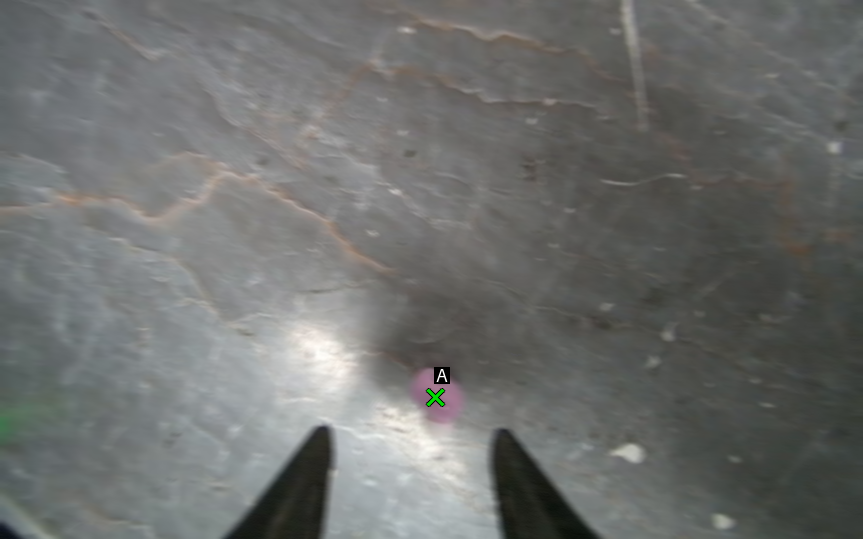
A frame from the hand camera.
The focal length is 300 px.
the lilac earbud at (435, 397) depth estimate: 11.7 cm.
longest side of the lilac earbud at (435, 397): 2.3 cm.
